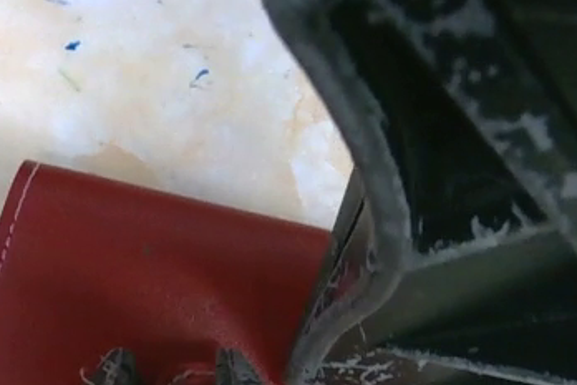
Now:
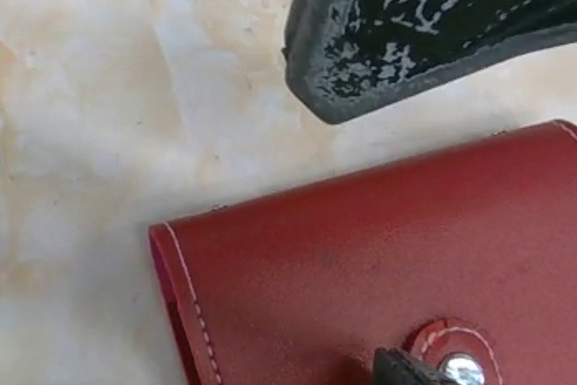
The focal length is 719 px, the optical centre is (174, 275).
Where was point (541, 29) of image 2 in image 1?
moved
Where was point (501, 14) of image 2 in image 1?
moved
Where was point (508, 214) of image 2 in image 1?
out of view
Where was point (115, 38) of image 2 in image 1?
[252, 170]
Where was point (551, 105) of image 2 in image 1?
out of view
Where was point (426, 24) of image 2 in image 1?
moved
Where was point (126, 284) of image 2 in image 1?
out of view
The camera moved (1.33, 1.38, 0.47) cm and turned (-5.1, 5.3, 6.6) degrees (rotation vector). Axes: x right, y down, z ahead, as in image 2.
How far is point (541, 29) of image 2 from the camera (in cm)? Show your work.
In image 1: it moved, so can't triangulate
Depth by eye: about 8.4 cm
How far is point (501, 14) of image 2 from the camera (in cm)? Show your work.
In image 1: it moved, so can't triangulate
Depth by eye: about 8.5 cm
